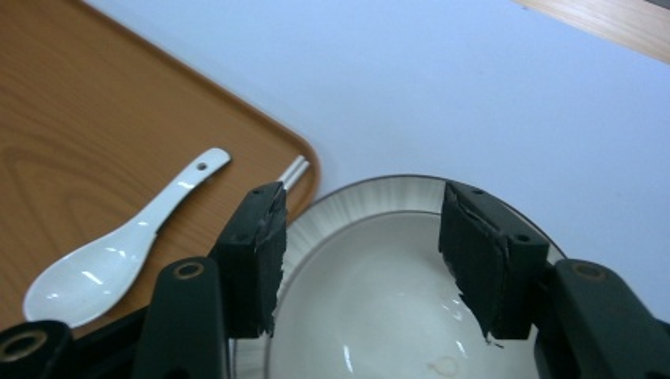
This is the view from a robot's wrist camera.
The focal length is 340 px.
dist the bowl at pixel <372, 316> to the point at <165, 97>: 21.6 centimeters.
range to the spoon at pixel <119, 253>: 19.8 centimeters.
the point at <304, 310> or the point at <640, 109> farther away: The point at <640, 109>.
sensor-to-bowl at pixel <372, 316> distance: 19.4 centimeters.
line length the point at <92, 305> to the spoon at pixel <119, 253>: 3.0 centimeters.
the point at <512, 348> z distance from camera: 18.2 centimeters.
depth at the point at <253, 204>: 8.8 centimeters.
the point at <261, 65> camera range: 27.5 centimeters.
